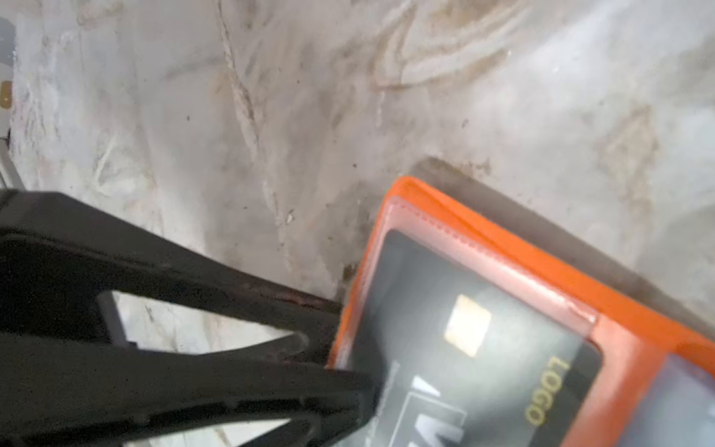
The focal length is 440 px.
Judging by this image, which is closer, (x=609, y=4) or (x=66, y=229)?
(x=609, y=4)

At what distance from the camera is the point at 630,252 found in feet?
0.248

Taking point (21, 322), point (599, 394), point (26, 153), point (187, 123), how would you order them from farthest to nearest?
point (26, 153)
point (187, 123)
point (21, 322)
point (599, 394)

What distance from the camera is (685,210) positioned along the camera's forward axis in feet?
0.226

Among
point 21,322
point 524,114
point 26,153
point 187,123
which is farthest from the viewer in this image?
point 26,153

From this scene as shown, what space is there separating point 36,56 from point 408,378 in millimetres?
407

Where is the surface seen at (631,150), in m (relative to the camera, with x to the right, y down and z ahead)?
(0.052, -0.013, 0.076)

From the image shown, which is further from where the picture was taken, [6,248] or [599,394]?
[6,248]

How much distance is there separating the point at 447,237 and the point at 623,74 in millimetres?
46

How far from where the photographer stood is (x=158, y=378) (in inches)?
3.41

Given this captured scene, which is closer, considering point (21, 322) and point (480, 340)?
point (480, 340)

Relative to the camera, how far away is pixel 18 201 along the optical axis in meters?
0.115

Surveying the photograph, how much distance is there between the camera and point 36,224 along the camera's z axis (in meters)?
0.109

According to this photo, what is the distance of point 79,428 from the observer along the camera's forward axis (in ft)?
0.264

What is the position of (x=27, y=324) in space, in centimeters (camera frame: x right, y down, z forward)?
(-7.1, 2.2, 11.4)

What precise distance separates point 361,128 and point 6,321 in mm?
91

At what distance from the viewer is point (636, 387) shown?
68mm

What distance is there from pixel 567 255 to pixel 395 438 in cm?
5.9

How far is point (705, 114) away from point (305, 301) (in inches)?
3.94

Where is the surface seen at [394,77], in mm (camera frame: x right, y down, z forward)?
(11, -36, 123)

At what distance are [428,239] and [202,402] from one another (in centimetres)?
5.4

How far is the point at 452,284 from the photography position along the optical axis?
9.5 cm

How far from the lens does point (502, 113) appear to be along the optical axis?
9.7 cm
